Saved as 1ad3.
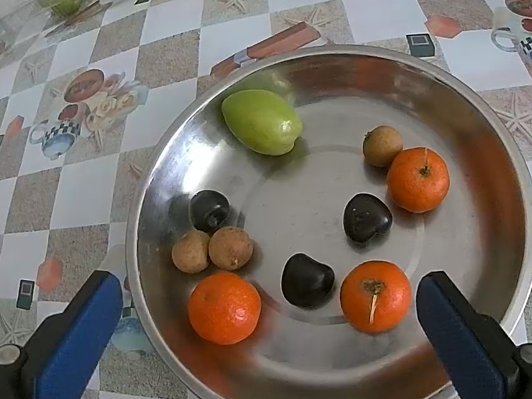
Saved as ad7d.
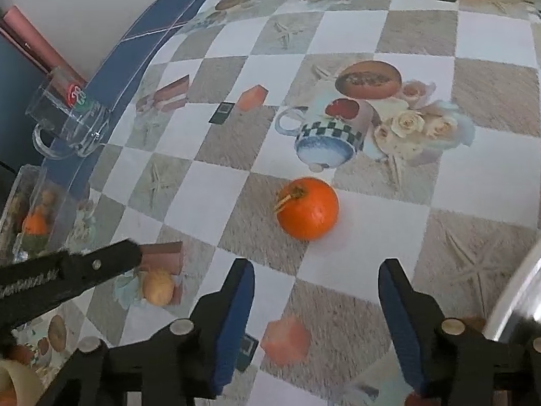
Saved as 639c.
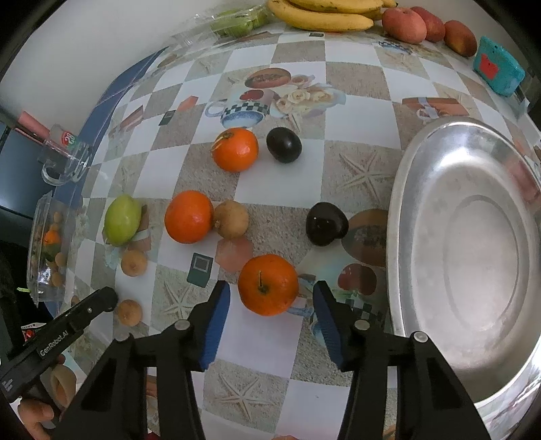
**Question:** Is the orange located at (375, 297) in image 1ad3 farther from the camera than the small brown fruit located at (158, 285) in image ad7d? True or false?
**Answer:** False.

